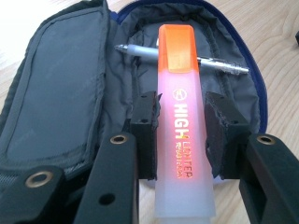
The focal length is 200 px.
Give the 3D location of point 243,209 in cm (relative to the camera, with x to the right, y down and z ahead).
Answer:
(7.7, 8.0, 15.8)

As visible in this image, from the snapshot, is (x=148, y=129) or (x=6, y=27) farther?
(x=6, y=27)

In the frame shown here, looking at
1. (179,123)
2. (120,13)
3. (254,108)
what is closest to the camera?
(179,123)

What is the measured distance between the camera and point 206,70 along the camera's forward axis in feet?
0.74

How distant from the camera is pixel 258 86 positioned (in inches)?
7.61

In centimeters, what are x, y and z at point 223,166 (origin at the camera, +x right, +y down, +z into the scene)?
(3.0, 2.2, 8.0)

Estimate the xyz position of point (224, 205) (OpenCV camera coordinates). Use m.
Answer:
(0.062, 0.077, 0.161)

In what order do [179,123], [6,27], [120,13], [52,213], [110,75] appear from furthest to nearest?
1. [6,27]
2. [120,13]
3. [110,75]
4. [179,123]
5. [52,213]

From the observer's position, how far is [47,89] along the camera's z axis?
0.20 m

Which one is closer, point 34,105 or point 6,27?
point 34,105

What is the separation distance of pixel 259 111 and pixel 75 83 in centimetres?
16.9

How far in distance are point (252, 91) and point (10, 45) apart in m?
0.29

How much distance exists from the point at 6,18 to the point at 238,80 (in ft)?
1.05

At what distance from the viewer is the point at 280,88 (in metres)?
0.22

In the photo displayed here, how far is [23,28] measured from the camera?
0.29 m

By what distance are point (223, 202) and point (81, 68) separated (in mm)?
175

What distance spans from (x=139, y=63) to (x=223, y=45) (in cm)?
10.2

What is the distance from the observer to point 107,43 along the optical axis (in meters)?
0.21

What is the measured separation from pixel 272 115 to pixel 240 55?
75 millimetres

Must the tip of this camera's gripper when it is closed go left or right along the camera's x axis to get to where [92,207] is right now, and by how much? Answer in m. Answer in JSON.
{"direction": "left", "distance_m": 0.034}

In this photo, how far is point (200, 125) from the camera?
99mm

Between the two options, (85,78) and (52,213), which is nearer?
(52,213)

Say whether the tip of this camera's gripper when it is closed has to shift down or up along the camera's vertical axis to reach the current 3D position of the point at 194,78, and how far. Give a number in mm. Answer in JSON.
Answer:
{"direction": "up", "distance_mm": 26}

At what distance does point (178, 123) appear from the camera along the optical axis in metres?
0.10

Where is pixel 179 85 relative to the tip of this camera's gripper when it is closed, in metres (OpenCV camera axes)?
(-0.004, -0.021, 0.000)

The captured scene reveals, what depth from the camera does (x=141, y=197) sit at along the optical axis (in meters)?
0.17

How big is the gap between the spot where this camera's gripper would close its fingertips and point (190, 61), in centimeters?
3.8
